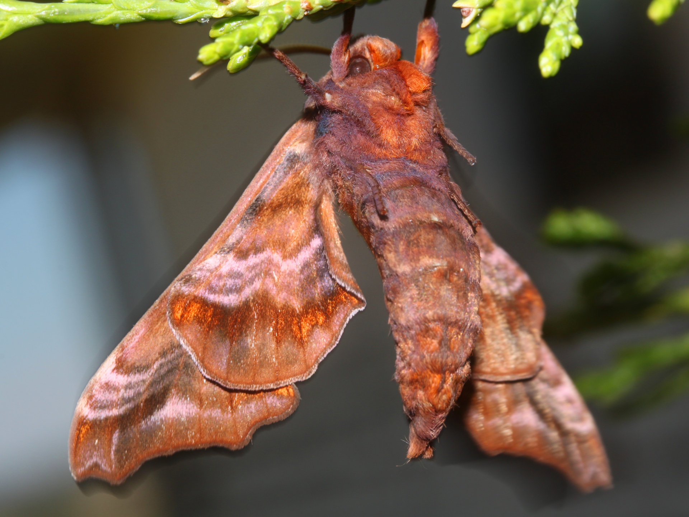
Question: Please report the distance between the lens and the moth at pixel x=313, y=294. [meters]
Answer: 0.05 meters.

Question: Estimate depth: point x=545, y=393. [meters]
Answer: 0.06 meters.

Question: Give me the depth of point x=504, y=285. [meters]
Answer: 0.06 meters.

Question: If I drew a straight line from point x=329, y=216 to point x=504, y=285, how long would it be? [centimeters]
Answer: 2 centimeters.

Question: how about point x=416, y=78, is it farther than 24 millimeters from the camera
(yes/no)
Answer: Yes.

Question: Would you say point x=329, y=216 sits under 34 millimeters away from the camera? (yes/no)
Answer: No.

